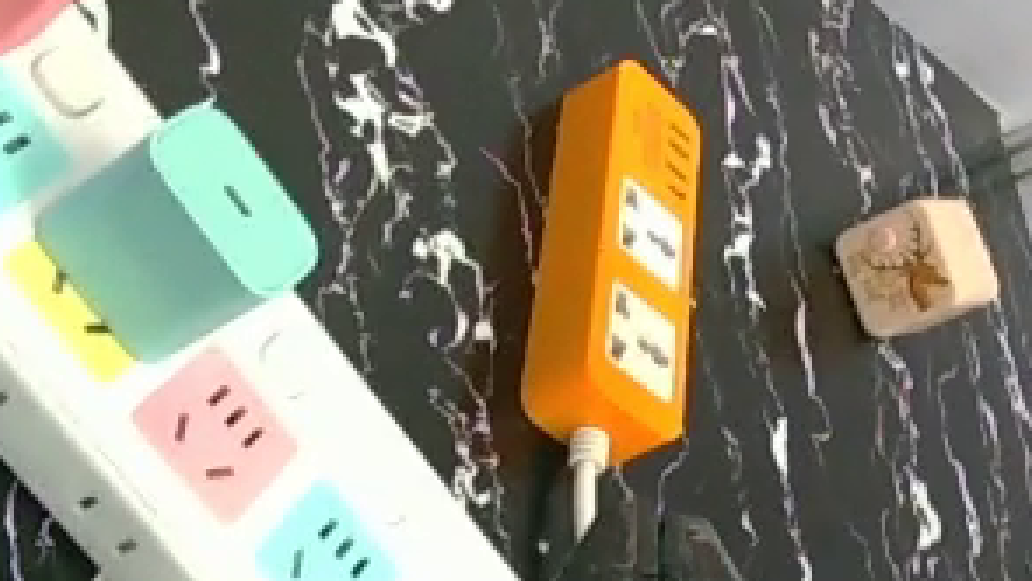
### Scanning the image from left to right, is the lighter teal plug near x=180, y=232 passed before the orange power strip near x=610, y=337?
yes

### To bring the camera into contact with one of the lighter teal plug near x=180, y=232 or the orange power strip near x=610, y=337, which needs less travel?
the lighter teal plug

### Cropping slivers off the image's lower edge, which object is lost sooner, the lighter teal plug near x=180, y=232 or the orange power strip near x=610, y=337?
the orange power strip

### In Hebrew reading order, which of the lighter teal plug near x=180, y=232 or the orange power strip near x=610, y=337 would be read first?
the orange power strip

